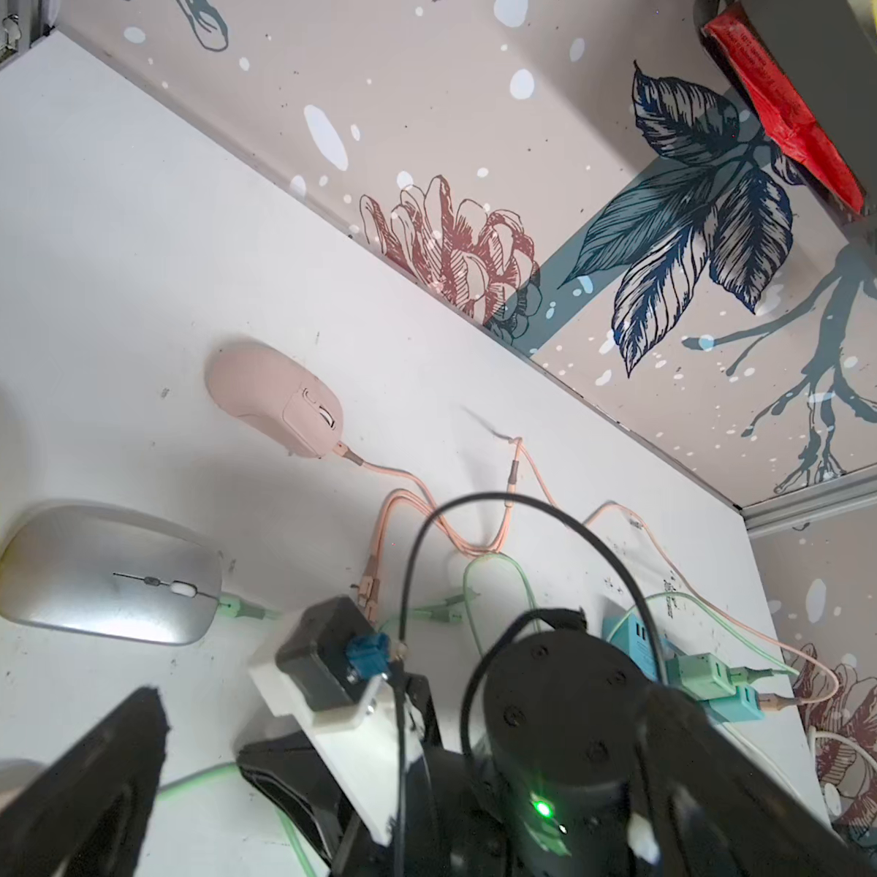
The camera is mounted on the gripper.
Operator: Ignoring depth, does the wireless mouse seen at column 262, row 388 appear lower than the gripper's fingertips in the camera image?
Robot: no
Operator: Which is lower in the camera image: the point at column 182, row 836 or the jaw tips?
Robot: the point at column 182, row 836
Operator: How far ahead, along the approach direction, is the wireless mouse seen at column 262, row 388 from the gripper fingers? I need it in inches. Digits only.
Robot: 10.7
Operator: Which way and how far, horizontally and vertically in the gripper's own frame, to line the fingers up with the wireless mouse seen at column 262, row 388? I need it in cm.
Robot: left by 9.9 / down by 5.0
